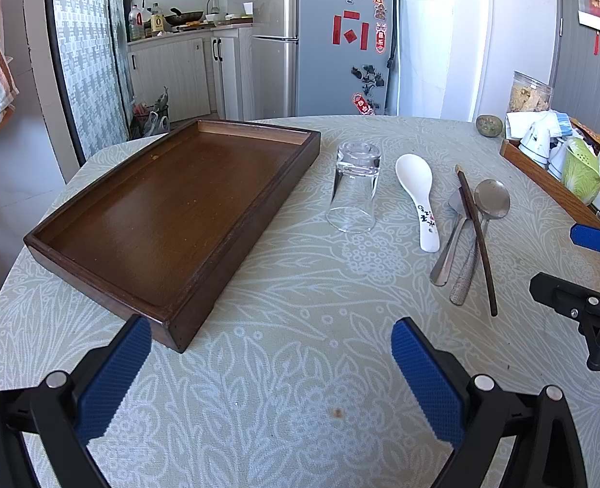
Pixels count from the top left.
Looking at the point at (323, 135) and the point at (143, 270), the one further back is the point at (323, 135).
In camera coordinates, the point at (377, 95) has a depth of thirty-eight inches.
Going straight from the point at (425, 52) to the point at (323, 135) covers twenty-eight inches.
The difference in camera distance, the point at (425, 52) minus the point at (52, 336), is twenty-five inches.
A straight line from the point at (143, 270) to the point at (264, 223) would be four inches long.
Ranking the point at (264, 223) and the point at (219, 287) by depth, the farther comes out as the point at (264, 223).
